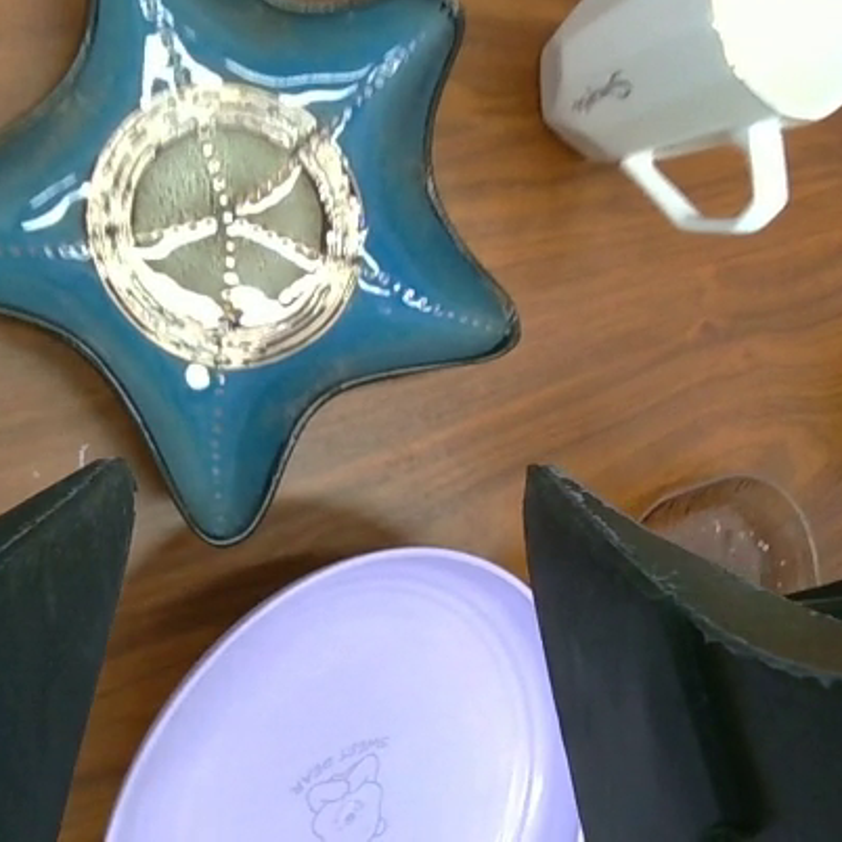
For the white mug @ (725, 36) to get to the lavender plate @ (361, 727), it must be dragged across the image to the left.
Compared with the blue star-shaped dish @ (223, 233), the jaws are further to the right in the image.
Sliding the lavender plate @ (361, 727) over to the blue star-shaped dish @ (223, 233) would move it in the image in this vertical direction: up.
